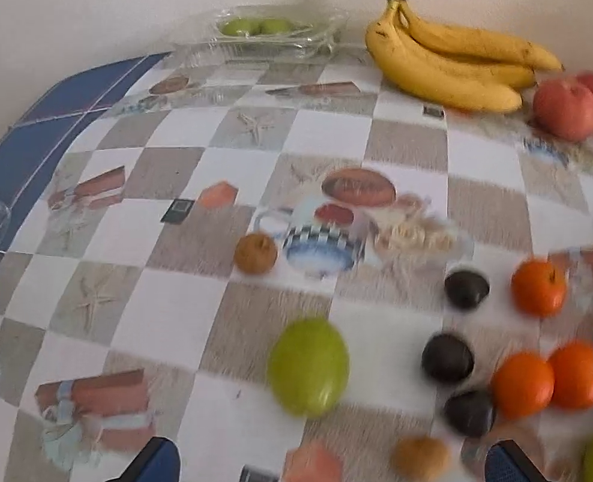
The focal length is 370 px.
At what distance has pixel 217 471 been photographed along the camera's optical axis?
159mm

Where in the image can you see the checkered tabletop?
(383, 161)

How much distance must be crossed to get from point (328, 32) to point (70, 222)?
0.304 m

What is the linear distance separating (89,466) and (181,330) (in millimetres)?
103

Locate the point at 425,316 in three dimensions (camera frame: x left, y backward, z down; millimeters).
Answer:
(-75, -203, 42)

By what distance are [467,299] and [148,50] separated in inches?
22.90

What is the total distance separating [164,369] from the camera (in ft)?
0.647

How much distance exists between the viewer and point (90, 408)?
0.185 meters

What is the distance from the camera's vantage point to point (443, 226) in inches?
9.52

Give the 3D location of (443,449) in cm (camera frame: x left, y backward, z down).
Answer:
(-6.8, -14.0, 9.3)

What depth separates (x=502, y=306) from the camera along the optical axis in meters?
0.202

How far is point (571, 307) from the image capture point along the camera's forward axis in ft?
0.643

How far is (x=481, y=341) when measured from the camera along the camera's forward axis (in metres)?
0.190

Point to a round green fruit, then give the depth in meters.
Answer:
(309, 365), 0.157 meters

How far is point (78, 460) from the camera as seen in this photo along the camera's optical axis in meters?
0.165

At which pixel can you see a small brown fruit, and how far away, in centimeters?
(421, 457), 13.9 centimeters

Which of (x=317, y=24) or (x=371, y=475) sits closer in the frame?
(x=371, y=475)

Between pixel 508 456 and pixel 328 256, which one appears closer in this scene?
pixel 508 456

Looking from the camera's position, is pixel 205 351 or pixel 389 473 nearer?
pixel 389 473

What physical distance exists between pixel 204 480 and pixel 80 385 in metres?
0.106
